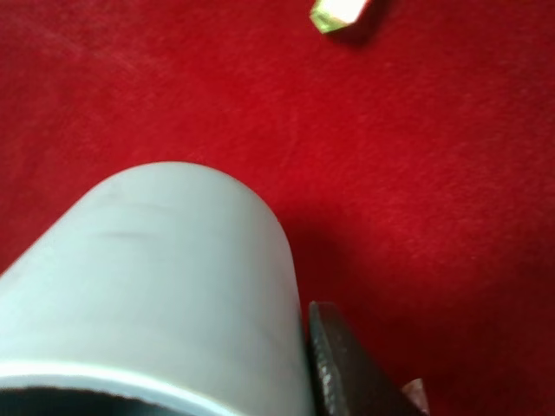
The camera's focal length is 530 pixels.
Give the depth of the tabletop @ (417, 172) relative to the camera. In inches, please. Just the number.

10.5

Determine whether the spot at pixel (186, 62) or the spot at pixel (531, 399) is closer to the camera.

spot at pixel (186, 62)

Length of the straight line joining the spot at pixel (421, 121) and the tabletop @ (417, 172) in inches? Just the number.

1.0

I'd like to know the distance between the spot at pixel (479, 20) and the spot at pixel (507, 140). In inches, please. Just the number.

2.3

Please tell me the depth of the spot at pixel (507, 140) as seen from the camera. In inches, please. Just the number.

10.3

In this image, is the spot at pixel (479, 20) over 20 in away from the camera?

no

How far back from the lens is the spot at pixel (116, 78) in inches? Just the number.

10.0

Find the distance between the spot at pixel (116, 78) and the spot at pixel (186, 62). In inches, please. Just the number.

1.4

